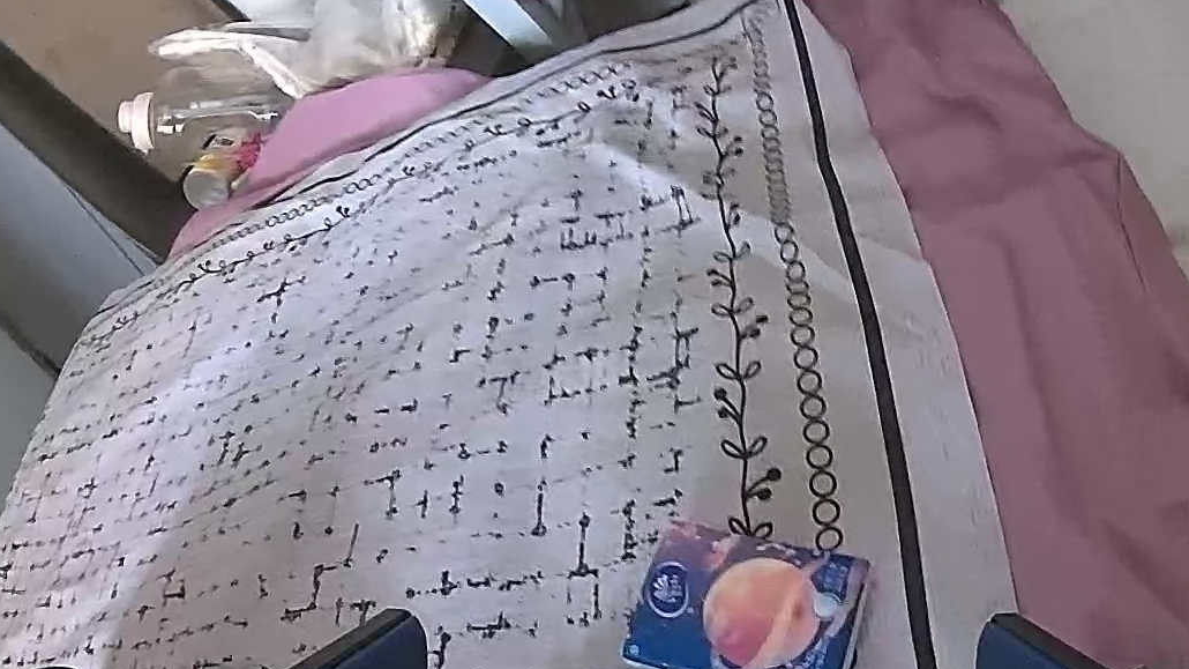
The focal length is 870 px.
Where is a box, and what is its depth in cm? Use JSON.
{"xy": [740, 615], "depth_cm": 26.8}
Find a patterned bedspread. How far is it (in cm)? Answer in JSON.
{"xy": [630, 291], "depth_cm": 41.6}
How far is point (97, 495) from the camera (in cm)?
52.9
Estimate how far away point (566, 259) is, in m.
0.44
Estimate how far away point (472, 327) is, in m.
0.43
